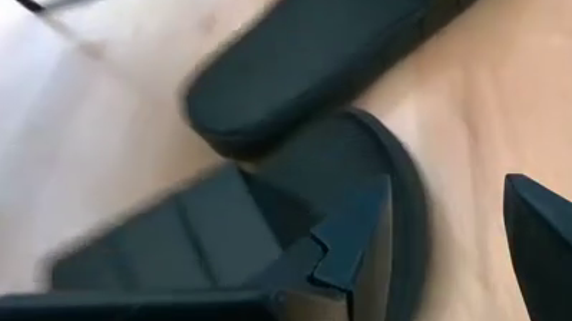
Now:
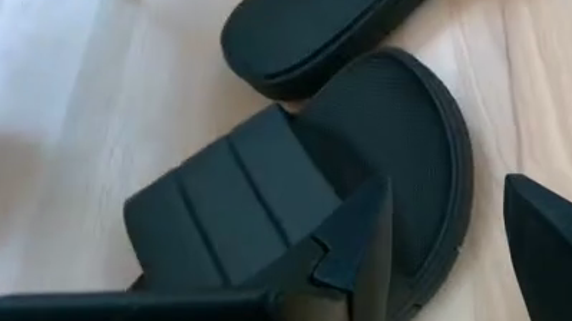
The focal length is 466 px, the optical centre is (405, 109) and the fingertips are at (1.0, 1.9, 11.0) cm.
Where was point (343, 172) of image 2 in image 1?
[292, 228]
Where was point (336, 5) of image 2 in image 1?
[303, 66]
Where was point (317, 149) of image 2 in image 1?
[270, 208]
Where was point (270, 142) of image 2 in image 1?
[222, 200]
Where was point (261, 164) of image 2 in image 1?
[208, 221]
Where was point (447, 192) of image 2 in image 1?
[407, 251]
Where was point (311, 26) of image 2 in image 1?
[277, 85]
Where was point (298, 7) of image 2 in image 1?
[265, 67]
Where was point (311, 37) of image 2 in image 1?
[276, 96]
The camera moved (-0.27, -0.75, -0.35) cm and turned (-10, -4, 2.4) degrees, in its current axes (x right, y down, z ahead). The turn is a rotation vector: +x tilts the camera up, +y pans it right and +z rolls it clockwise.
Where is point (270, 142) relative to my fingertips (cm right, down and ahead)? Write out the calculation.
Same point in image 1: (222, 200)
Lens distortion: small
With the camera's turn undone = (222, 200) rotated by (10, 4, -2.4) degrees = (264, 123)
Parallax in y = 123 - 142 = -19 px
Pixels from centre = 123 - 109 = 14 px
Depth = (focal length * move down - pixels from centre * move ahead) / parallax = (466 * (-0.75) - 14 * (-0.35)) / (-19) = (-349.5 - (-4.9)) / (-19) = -344.6 / (-19) = 18.1 cm
Right of the camera = (x - centre x) * depth / focal length = (270 - 405) * 18.1 / 466 = -5.2 cm
Down from the camera = (y - centre y) * depth / focal length = (142 - 109) * 18.1 / 466 = 1.3 cm
From the fingertips = (right, down, depth) - fingertips = (-5.2, 1.3, 18.1) - (1.0, 1.9, 11.0) = (-6.2, -0.6, 7.1) cm
Between the fingers? no
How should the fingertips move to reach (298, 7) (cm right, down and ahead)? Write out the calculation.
Same point in image 1: (265, 67)
Lens distortion: small
With the camera's turn undone = (265, 67) rotated by (10, 4, -2.4) degrees = (293, -10)
Parallax in y = -10 - 7 = -17 px
Pixels from centre = -10 - 109 = -119 px
Depth = (focal length * move down - pixels from centre * move ahead) / parallax = (466 * (-0.75) - (-119) * (-0.35)) / (-17) = (-349.5 - 41.65) / (-17) = -391.15 / (-17) = 23.0 cm
Right of the camera = (x - centre x) * depth / focal length = (298 - 405) * 23.0 / 466 = -5.3 cm
Down from the camera = (y - centre y) * depth / focal length = (7 - 109) * 23.0 / 466 = -5.0 cm
From the fingertips = (right, down, depth) - fingertips = (-5.3, -5.0, 23.0) - (1.0, 1.9, 11.0) = (-6.3, -6.9, 12.0) cm
Between the fingers? no
